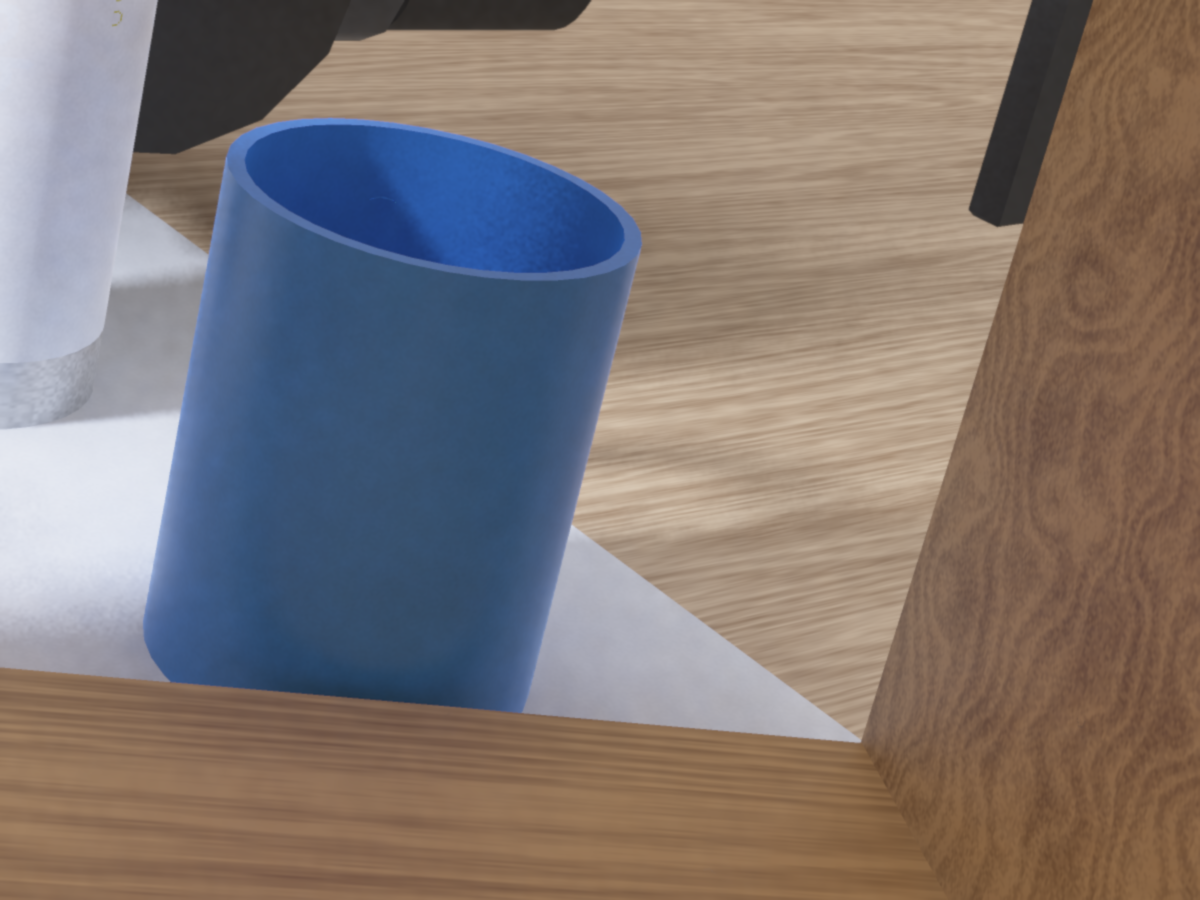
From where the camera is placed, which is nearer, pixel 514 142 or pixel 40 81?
pixel 40 81

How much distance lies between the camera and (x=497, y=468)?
0.428 metres

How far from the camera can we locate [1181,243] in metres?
0.370

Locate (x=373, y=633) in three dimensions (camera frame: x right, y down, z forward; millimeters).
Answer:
(-38, 31, 434)

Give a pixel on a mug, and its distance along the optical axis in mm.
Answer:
(385, 415), 418 mm

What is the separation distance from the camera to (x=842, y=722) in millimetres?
497

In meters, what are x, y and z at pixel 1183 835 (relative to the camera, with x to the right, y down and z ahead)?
(0.079, 0.052, 0.351)

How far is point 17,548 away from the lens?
483mm

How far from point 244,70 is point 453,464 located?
8.08 inches

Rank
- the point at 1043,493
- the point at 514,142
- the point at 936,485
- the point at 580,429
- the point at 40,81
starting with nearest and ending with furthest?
1. the point at 1043,493
2. the point at 580,429
3. the point at 40,81
4. the point at 936,485
5. the point at 514,142

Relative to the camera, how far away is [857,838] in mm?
429

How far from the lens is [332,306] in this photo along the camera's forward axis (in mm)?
413

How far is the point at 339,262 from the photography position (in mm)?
410

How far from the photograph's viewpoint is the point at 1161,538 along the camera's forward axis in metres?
0.366

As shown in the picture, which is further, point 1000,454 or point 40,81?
point 40,81

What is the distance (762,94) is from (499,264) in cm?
43.3

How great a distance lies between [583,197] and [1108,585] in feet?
0.428

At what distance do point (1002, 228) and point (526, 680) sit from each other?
0.392 meters
